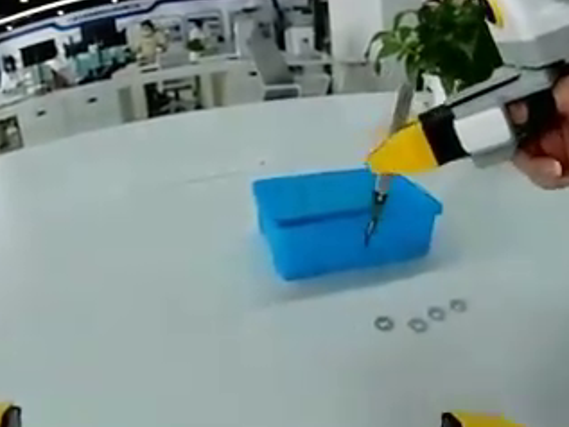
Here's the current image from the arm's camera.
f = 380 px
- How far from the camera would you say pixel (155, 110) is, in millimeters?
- That's 4356 millimeters.
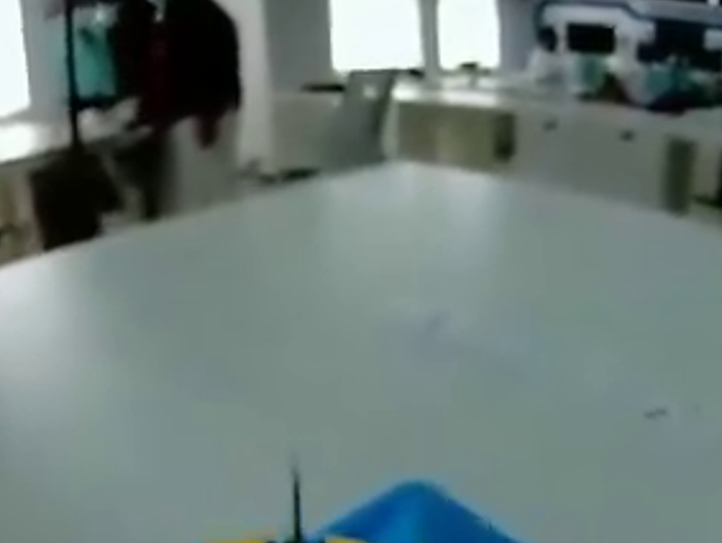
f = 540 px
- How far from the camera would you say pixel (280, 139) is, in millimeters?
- That's 3655 millimeters.
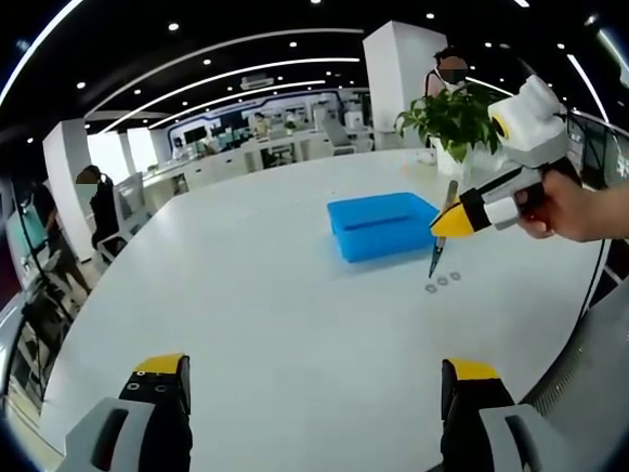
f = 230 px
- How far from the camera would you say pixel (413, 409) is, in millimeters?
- That's 138 millimeters.
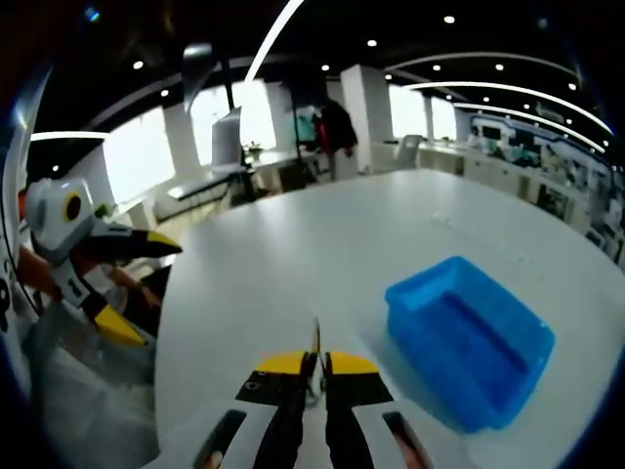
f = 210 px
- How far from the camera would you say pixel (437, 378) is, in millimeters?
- That's 124 millimeters.
